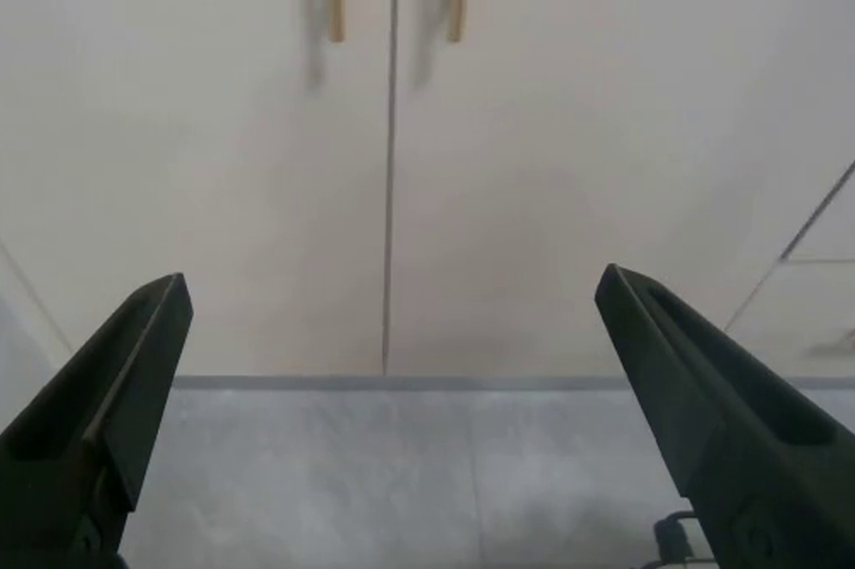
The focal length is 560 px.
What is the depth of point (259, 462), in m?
0.726
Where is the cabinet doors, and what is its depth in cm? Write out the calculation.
Pixel: (560, 187)
Edges: (395, 187), (828, 187)
Span in pixels = 828 − 395 = 433 px
Real span ≈ 38.6 cm
Distance from the camera = focal length × real span / span in pixels = 560 × 38.6 / 433 = 49.9 cm
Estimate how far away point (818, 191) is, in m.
0.488
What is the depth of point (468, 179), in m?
0.479
